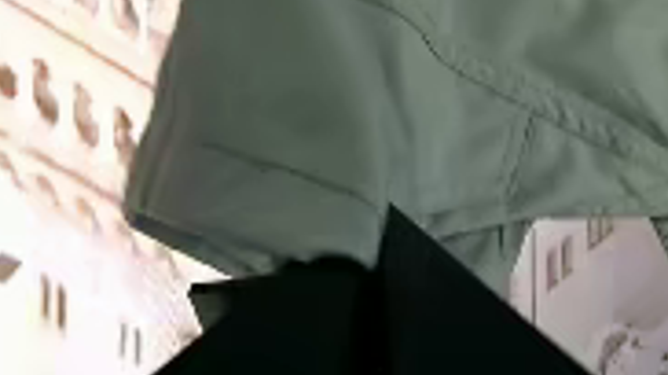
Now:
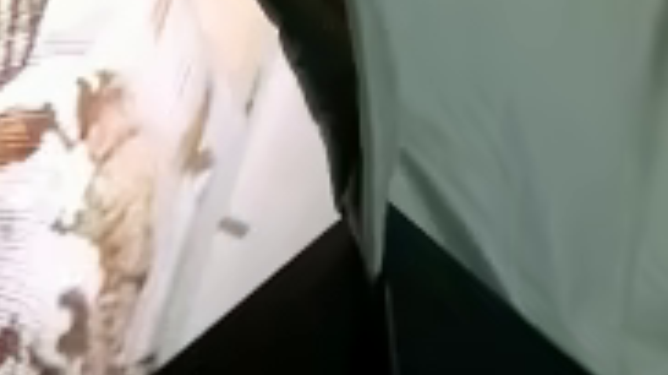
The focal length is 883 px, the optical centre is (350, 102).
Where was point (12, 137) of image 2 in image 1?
out of view
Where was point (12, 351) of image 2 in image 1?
out of view
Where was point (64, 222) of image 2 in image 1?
out of view
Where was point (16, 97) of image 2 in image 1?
out of view
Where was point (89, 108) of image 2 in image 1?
out of view
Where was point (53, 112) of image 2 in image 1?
out of view
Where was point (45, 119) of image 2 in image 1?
out of view
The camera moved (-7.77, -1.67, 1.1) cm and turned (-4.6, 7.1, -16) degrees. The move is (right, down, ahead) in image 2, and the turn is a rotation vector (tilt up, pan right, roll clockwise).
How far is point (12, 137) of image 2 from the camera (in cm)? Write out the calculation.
Match in image 1: out of view, so can't triangulate
Estimated depth ≈ 20.4 cm
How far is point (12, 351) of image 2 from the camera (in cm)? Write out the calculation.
Match in image 1: out of view, so can't triangulate
Estimated depth ≈ 21.5 cm
